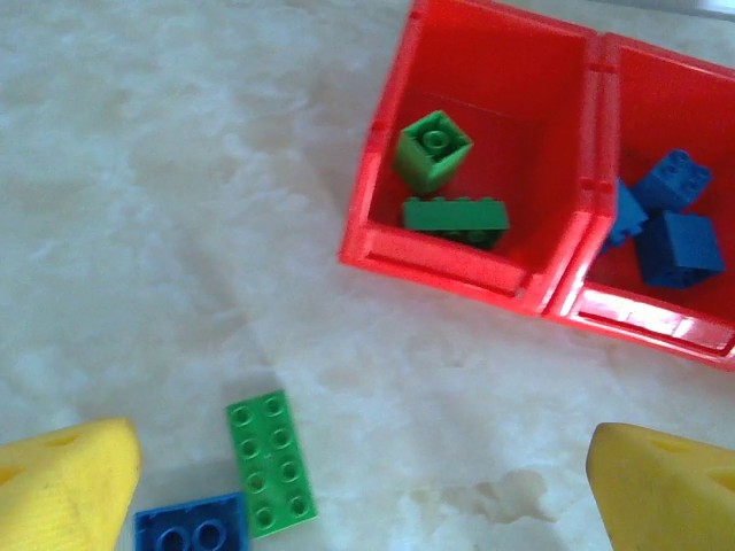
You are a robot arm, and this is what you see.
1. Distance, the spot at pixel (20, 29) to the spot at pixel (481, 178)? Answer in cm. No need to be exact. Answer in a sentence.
The real-world distance between the spot at pixel (20, 29) and the spot at pixel (481, 178) is approximately 36 cm.
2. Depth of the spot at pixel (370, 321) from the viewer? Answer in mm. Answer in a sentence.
The camera sees the spot at pixel (370, 321) at a depth of 275 mm.
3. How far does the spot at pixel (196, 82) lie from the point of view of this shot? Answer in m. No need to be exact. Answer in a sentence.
The spot at pixel (196, 82) is at a depth of 0.33 m.
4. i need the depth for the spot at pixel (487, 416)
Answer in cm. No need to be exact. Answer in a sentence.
The spot at pixel (487, 416) appears at a camera distance of 26 cm.
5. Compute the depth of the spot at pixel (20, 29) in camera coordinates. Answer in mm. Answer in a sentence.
The spot at pixel (20, 29) is at a depth of 334 mm.
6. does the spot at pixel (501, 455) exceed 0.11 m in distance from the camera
yes
